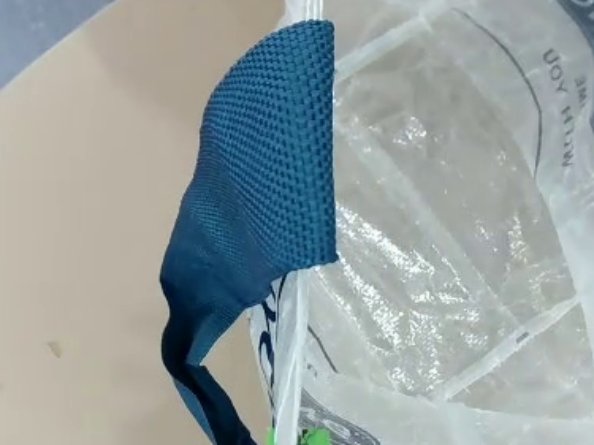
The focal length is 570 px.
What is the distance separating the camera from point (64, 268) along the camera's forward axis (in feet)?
1.279

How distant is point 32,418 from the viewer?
0.373 meters

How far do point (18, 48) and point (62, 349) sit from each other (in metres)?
1.253

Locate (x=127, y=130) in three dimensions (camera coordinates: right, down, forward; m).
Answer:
(-0.123, -0.069, 0.403)

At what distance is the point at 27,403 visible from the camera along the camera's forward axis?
375mm

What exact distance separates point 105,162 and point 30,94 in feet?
0.302

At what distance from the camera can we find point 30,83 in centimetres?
41.4

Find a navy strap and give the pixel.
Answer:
(265, 171)

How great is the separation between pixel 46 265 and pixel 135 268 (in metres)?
0.070

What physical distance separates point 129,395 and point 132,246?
0.104m

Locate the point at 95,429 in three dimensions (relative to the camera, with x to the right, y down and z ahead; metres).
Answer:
(-0.145, 0.143, 0.370)

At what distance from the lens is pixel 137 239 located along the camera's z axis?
390 mm

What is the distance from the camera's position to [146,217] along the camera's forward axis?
1.287 feet

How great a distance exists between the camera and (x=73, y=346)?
380mm

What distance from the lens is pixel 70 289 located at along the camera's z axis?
1.270ft
